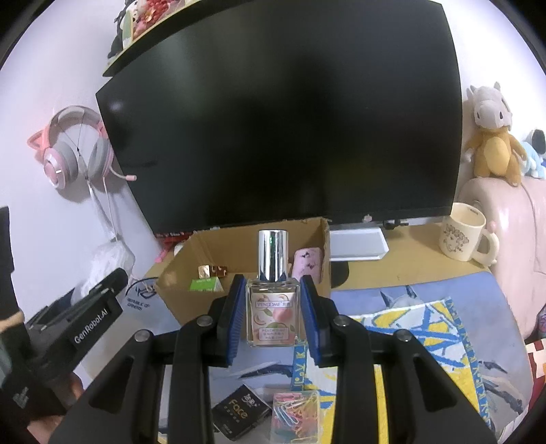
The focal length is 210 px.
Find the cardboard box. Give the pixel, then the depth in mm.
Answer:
(184,294), 228 mm

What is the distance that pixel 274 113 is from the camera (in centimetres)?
24.5

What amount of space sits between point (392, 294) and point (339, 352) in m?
0.280

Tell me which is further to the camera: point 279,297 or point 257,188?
point 257,188

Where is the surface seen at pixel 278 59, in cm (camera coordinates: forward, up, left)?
(19.9, 20.6, -0.8)

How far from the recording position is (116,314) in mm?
104

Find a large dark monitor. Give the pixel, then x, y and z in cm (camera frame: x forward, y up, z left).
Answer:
(283, 130), at (25.7, 12.8, -1.5)

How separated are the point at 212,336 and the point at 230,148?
26.7 centimetres

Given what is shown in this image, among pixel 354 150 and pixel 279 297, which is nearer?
pixel 279 297

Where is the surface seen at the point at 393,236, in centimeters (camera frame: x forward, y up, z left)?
(40.3, -1.9, -26.4)

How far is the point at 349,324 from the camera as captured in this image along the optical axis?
7.2cm

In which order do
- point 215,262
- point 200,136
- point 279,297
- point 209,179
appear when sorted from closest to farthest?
1. point 279,297
2. point 200,136
3. point 209,179
4. point 215,262

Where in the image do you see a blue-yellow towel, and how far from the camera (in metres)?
[427, 328], 0.206 metres

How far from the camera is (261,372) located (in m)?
0.224

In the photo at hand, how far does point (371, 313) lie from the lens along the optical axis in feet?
0.863

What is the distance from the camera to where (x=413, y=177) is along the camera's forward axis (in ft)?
0.839

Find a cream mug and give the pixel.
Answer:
(464, 236)

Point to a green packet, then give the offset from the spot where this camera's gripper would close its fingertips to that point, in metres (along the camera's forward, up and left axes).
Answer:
(205, 284), offset (0.186, -0.055, 0.107)

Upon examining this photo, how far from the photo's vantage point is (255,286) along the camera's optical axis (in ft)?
0.383

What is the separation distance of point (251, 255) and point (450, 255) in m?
0.390

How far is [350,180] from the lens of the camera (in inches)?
11.12

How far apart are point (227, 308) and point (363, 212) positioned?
0.282m

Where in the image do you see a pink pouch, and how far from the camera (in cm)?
(309, 265), 27.6 cm
